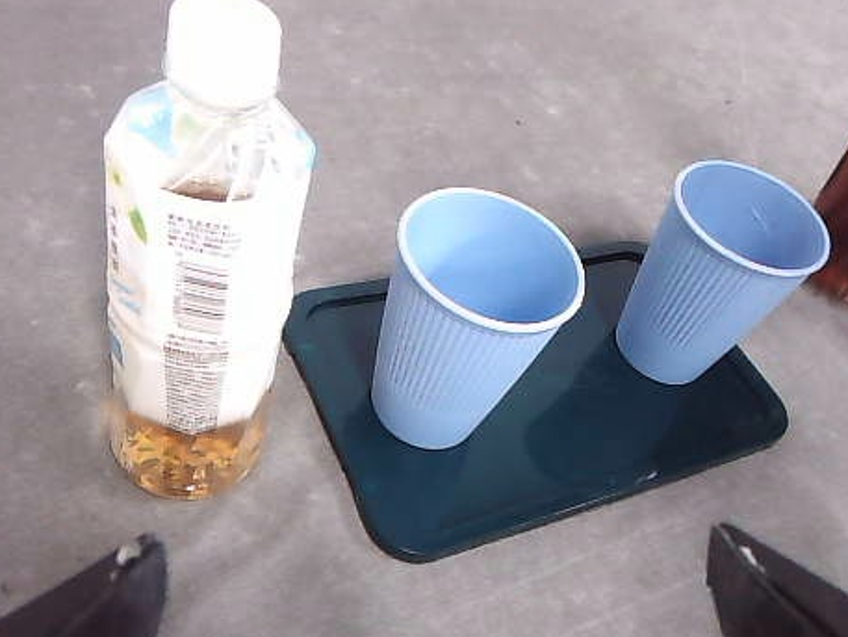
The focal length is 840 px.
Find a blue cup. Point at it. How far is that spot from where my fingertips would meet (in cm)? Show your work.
Where the fingertips would meet: at (445, 555), depth ≈ 12.3 cm
Blue cup: at (707, 277), depth ≈ 41.6 cm
Ahead = object depth − fingertip depth = 41.6 − 12.3 = 29.3 cm
Right of the fingertips ≈ 13.2 cm
Down from the fingertips ≈ -6.7 cm
Total distance = √(ahead² + right² + down²) = √(29.3² + 13.2² + (-6.7)²) = 32.8 cm
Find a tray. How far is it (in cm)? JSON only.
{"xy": [587, 433], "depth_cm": 44.7}
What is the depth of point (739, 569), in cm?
10.8
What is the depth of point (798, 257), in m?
0.44
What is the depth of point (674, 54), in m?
0.76
